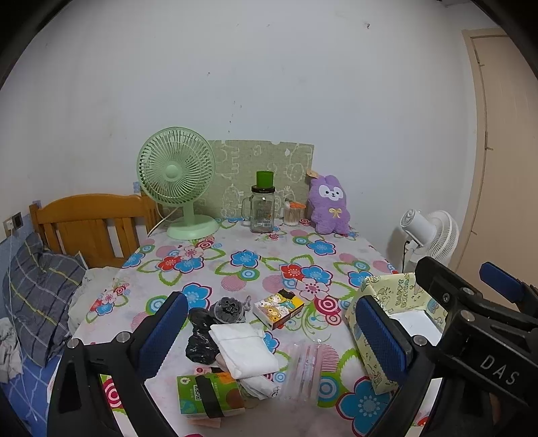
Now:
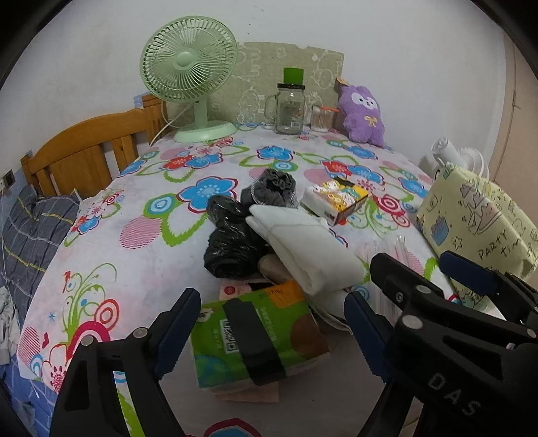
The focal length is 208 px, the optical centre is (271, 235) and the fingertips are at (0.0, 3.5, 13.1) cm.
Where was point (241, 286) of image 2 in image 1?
[206, 368]
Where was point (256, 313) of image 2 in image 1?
[211, 384]
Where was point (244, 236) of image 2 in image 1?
[208, 341]
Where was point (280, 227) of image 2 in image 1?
[225, 340]
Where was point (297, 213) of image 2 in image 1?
[241, 328]
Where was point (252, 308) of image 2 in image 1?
[209, 381]
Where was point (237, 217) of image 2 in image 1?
[203, 330]
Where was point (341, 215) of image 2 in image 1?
[277, 323]
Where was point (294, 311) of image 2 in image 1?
[229, 386]
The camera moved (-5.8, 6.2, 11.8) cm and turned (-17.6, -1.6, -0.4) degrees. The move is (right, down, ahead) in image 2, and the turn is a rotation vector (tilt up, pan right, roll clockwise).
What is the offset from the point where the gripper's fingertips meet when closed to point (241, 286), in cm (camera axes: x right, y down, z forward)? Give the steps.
Match in image 1: (206, 368)
Lens distortion: too large to triangulate
Depth ~ 16.0 cm
Right of the camera ~ -2.4 cm
Down from the camera ~ 4.1 cm
From the fingertips = (right, down, depth) - fingertips = (-2.4, 4.1, 16.0) - (0.0, 3.5, 13.1) = (-2.4, 0.6, 2.9) cm
Is that point where the fingertips would close? no
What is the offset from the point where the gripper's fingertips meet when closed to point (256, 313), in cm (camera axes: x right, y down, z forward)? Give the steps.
Match in image 1: (211, 384)
Lens distortion: too large to triangulate
Depth ~ 11.3 cm
Right of the camera ~ -0.9 cm
Down from the camera ~ 4.5 cm
From the fingertips = (right, down, depth) - fingertips = (-0.9, 4.5, 11.3) - (0.0, 3.5, 13.1) = (-0.9, 1.0, -1.8) cm
Is that point where the fingertips would close? yes
